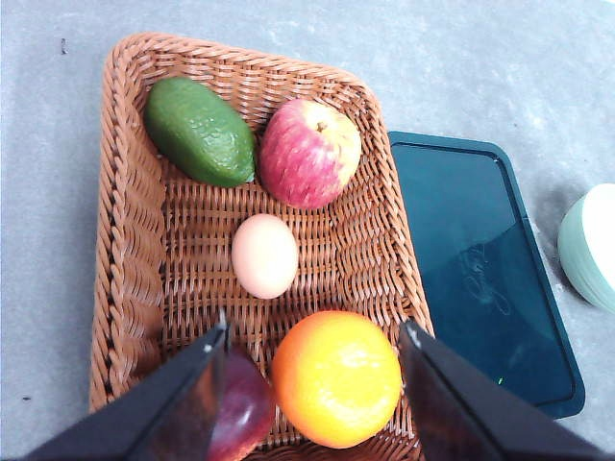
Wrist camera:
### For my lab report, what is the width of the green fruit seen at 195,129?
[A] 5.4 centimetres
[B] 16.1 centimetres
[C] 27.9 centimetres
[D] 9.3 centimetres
A

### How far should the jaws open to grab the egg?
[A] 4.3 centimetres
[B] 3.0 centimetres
A

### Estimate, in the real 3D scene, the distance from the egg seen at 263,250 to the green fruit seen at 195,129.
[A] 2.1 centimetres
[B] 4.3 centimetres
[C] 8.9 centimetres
C

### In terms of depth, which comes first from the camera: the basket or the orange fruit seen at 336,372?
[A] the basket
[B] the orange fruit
B

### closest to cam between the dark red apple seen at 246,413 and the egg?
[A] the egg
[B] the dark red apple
B

